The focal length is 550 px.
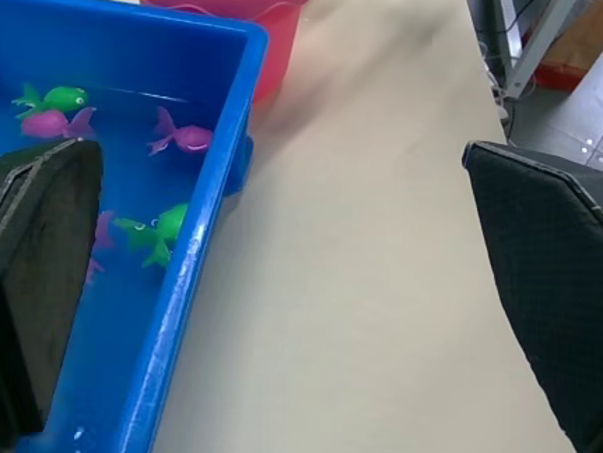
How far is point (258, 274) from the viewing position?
11.04 inches

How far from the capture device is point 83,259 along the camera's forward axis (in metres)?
0.086

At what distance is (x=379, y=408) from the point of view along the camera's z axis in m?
0.251

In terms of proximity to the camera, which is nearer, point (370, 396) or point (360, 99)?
point (370, 396)

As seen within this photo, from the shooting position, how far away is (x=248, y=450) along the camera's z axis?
23.1cm

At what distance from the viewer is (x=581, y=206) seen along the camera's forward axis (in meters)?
0.072

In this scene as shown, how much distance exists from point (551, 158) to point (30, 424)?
8.1 cm

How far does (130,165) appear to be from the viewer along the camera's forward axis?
29.7 cm

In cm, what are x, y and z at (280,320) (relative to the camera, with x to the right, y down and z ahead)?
(-1.1, 4.3, 26.8)

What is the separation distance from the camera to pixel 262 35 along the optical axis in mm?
270

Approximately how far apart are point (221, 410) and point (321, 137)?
18.1 centimetres

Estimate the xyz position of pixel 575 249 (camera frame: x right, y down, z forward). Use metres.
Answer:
(0.035, 0.003, 0.073)

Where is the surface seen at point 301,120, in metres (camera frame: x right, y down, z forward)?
(-0.001, -0.070, 0.357)

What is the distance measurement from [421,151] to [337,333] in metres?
0.144

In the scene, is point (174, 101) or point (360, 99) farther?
point (360, 99)

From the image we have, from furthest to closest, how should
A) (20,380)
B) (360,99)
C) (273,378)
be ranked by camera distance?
(360,99)
(273,378)
(20,380)

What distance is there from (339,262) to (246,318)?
5.9 centimetres

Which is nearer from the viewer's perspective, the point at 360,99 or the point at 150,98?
the point at 150,98

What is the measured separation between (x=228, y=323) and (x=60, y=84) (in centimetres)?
17.4

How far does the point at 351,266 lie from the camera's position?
11.61 inches

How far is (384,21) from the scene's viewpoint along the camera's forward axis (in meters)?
0.444

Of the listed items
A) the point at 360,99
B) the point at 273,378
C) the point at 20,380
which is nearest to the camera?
the point at 20,380

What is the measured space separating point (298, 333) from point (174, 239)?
7.4 cm
